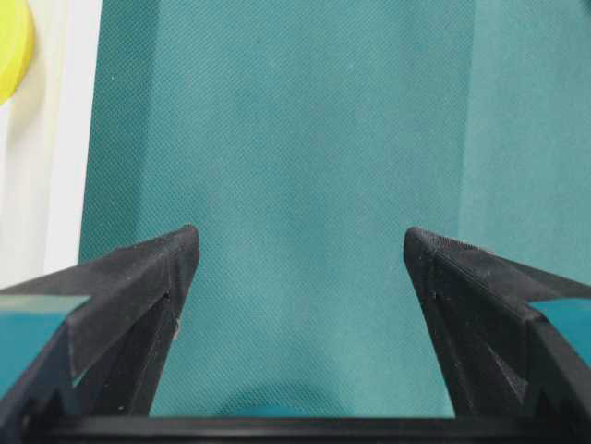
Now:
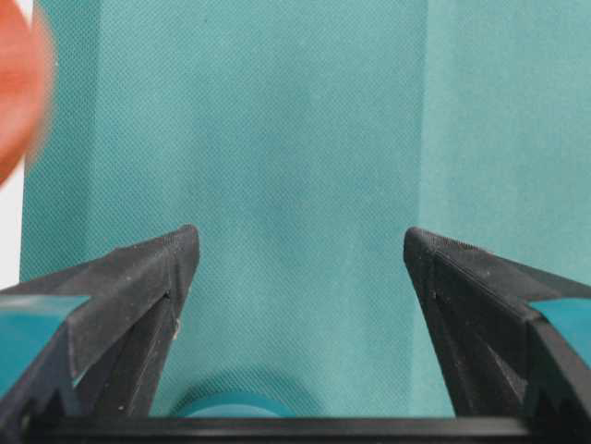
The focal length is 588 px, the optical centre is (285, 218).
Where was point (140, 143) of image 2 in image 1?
[190, 158]
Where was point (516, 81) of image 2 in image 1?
[556, 112]
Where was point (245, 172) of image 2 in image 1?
[290, 190]
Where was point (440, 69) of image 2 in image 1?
[482, 97]
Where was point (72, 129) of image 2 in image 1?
[125, 141]
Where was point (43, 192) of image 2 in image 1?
[94, 202]
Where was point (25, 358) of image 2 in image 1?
on the gripper
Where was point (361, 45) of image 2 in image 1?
[407, 71]
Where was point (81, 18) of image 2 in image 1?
[138, 35]
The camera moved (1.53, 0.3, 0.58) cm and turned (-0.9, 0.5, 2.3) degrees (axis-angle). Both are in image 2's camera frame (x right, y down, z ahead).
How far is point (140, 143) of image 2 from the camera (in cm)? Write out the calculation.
Same point in image 1: (190, 158)
Lens distortion: small
Without the rotation = (190, 158) rotated by (0.9, -0.5, -2.3) degrees = (182, 153)
Shift in x = 182 - 140 = 42 px
Pixels from centre = 182 - 285 = -103 px
Depth = (focal length × move right - pixels from centre × move ahead) / shift = (588 × 1.53 - (-103) × 0.58) / 42 = (899.64 - (-59.74)) / 42 = 959.38 / 42 = 22.8 cm
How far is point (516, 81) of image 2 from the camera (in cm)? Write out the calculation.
Same point in image 1: (556, 112)
Lens distortion: small
Without the rotation = (556, 112) rotated by (0.9, -0.5, -2.3) degrees = (546, 92)
Shift in x = 546 - 516 = 30 px
Pixels from centre = 546 - 285 = 261 px
Depth = (focal length × move right - pixels from centre × move ahead) / shift = (588 × 1.53 - 261 × 0.58) / 30 = (899.64 - 151.38) / 30 = 748.26 / 30 = 24.9 cm
